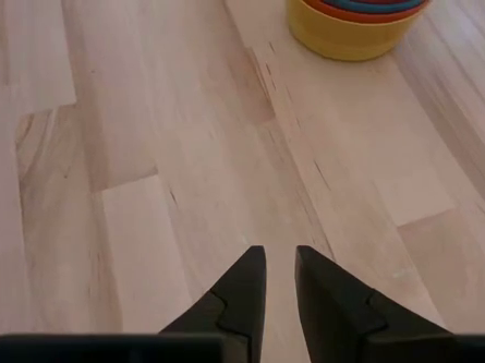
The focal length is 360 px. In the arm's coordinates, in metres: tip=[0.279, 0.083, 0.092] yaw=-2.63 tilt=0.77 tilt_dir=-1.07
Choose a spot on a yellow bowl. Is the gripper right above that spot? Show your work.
Yellow bowl: pixel (349, 41)
Going straight down, the gripper lands at: (267, 303)
Offset right in the picture ≈ 0.064 m
Offset up in the picture ≈ 0.192 m
Picture right, in the arm's axes = (cos(yaw), sin(yaw)) = (cos(-2.63), sin(-2.63)) = (-0.872, -0.490)
Picture up, in the arm's axes = (-sin(yaw), cos(yaw)) = (0.490, -0.872)
Move = offset right × picture right + offset up × picture up = 0.064 × (-0.872, -0.490) + 0.192 × (0.490, -0.872) = (0.038, -0.199) m
Target = tip + move = (0.279, 0.083) + (0.038, -0.199) = (0.317, -0.116) m
Length of the move = √(0.038² + (-0.199)²) = 0.203 m
Lined up (within 0.02 m)? 0.203 ≥ 0.02, so no
